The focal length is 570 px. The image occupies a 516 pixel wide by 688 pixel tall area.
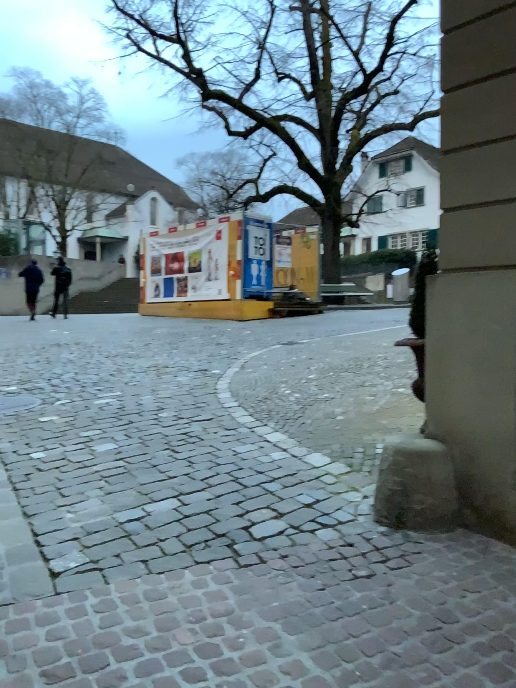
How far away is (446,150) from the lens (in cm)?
308

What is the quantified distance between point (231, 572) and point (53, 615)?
0.76 meters

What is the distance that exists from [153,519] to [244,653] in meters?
1.17

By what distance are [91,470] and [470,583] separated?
2.40 m

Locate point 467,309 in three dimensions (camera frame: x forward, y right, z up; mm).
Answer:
(3016, 1114, 145)

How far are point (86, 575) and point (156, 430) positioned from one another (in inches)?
88.2

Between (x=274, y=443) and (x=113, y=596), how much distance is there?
2.28m

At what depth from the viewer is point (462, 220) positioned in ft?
9.98

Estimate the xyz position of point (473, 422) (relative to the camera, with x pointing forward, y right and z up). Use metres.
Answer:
(3.01, 1.14, -0.45)

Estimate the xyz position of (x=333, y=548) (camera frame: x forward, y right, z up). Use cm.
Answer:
(282, 38, -105)

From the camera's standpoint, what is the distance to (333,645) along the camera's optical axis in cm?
208

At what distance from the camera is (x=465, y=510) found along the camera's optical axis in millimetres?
3080

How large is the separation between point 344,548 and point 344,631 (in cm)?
67

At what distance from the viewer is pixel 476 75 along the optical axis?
2939 mm

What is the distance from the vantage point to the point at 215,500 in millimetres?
3367

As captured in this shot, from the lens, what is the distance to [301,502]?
11.1 feet

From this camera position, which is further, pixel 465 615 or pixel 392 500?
pixel 392 500

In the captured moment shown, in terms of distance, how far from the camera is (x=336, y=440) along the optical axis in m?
4.47

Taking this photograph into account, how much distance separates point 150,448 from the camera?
13.9 ft
